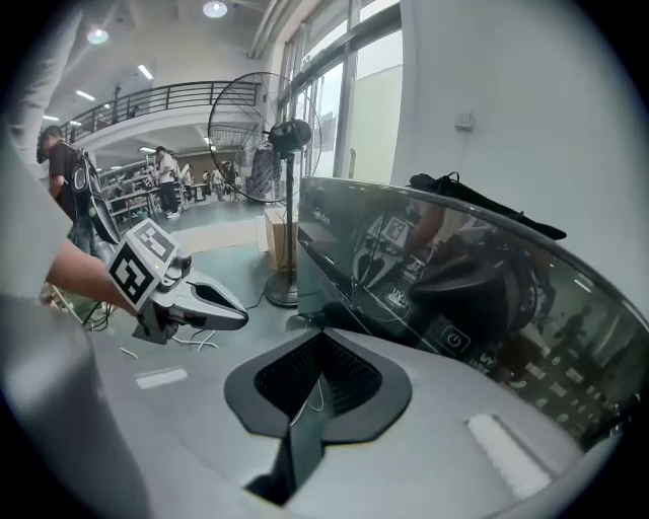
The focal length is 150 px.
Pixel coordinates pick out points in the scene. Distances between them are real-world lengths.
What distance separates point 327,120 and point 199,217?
2.85 meters

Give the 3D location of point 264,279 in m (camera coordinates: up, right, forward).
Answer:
(-0.212, -0.515, 1.239)

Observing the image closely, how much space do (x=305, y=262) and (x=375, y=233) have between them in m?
0.17

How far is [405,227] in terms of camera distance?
3.94 inches

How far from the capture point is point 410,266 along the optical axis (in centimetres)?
10.0

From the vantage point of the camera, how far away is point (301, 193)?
25.7cm

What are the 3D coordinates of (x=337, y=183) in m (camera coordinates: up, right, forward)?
(0.079, 0.014, 0.163)

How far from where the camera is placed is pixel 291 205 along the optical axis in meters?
0.87

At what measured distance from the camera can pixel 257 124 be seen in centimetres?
312.9

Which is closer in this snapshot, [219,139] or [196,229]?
[196,229]

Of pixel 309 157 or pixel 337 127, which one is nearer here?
pixel 337 127

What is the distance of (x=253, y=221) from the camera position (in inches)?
96.26

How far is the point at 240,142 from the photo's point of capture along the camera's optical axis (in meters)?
3.24

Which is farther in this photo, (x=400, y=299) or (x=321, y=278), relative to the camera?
(x=321, y=278)

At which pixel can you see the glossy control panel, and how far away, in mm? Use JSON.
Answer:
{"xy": [445, 341], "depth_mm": 78}

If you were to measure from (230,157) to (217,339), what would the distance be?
175.98 inches

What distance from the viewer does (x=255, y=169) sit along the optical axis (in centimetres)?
290.6

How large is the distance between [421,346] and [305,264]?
21.9 cm
